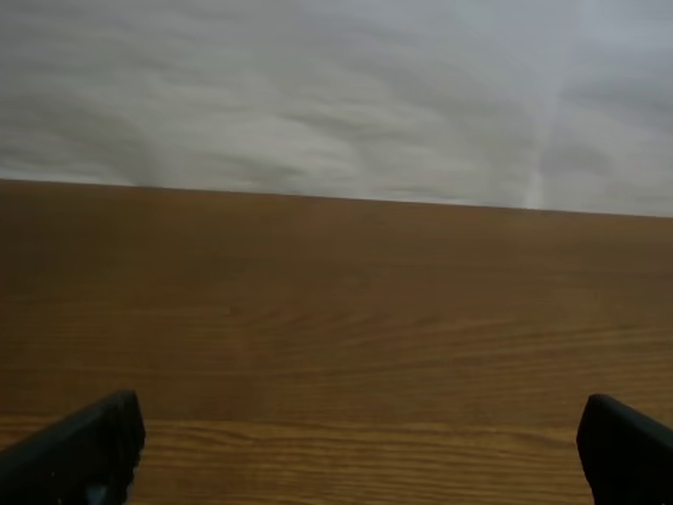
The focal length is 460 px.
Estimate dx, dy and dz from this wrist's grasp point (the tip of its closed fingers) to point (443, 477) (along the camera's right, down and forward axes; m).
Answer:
(0.063, 0.104, 0.182)

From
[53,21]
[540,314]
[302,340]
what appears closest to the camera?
[302,340]

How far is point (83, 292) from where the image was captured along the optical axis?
434 millimetres

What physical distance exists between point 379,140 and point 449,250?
186 millimetres

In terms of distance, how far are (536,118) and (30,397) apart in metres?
0.614

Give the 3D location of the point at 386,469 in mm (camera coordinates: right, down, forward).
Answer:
(32, 137, 284)

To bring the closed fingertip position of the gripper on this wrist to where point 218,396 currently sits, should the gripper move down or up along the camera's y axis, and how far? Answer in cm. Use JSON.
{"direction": "down", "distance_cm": 6.8}

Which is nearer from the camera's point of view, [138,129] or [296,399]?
[296,399]

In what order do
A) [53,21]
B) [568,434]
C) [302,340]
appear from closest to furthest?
1. [568,434]
2. [302,340]
3. [53,21]

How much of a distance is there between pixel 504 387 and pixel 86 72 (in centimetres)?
60.5

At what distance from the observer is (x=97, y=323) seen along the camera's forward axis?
0.397 meters

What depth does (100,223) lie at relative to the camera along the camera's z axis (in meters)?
0.553

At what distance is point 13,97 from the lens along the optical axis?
60.4 cm

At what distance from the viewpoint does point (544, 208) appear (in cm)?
65.2

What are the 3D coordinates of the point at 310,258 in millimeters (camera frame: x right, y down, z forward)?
(-27, 7, 499)

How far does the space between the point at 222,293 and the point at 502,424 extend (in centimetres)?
27.1

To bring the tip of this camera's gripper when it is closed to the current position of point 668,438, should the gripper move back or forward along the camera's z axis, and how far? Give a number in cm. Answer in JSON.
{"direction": "back", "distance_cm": 2.4}

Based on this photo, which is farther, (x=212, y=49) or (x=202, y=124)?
(x=202, y=124)

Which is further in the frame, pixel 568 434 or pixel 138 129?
pixel 138 129

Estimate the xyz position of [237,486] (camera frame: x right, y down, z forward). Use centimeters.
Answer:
(-5.9, 13.9, 27.2)

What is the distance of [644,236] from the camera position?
1.940ft

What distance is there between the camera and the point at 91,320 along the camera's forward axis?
15.69 inches

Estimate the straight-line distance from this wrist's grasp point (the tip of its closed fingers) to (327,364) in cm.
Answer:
27.0

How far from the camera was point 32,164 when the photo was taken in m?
0.650

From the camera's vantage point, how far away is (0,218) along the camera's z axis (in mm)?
553

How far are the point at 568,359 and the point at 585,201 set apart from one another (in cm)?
36.0

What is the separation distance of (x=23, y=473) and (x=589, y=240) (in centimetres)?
62.7
